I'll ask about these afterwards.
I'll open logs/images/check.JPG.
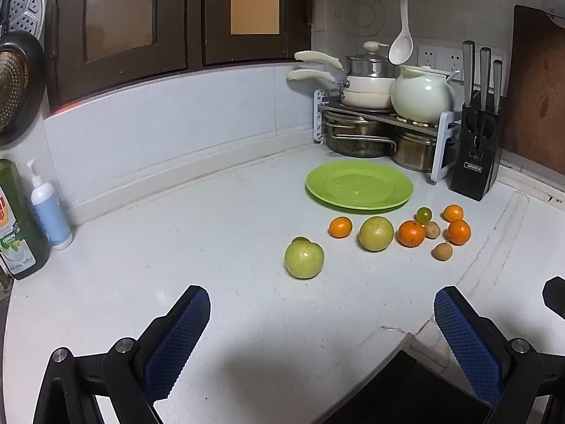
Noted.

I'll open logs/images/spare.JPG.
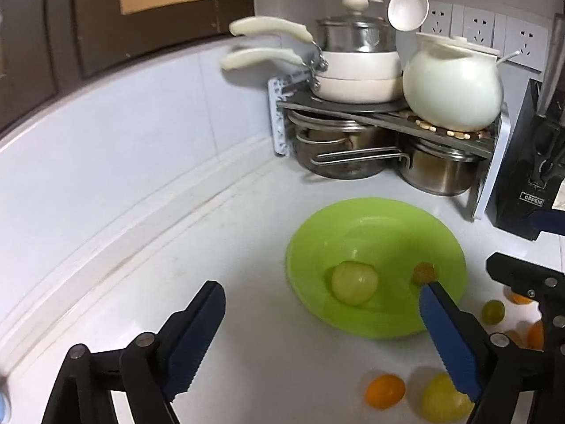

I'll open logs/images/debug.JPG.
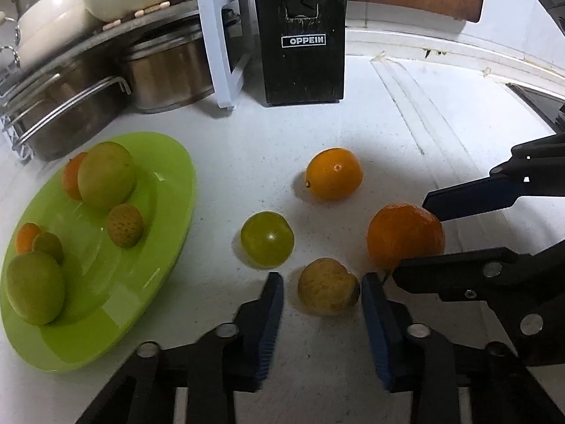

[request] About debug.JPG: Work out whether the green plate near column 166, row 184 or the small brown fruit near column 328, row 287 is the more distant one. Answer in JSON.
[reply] {"answer": "green plate"}
